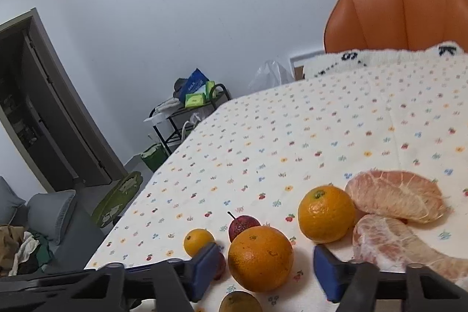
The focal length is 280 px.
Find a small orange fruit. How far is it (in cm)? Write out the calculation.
Pixel: (326, 211)
Edges: (305, 236), (345, 192)
Size in pixels = sqrt((345 - 305)**2 + (236 - 192)**2) = 59 px
True size ~ 3.9 cm
Distance = focal length * true size / size in pixels = 280 * 3.9 / 59 = 18.5 cm
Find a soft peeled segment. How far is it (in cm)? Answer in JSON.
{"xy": [400, 194], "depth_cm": 17.0}
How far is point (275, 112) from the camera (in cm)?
40.6
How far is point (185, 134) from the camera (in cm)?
182.6
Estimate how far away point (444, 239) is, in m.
0.147
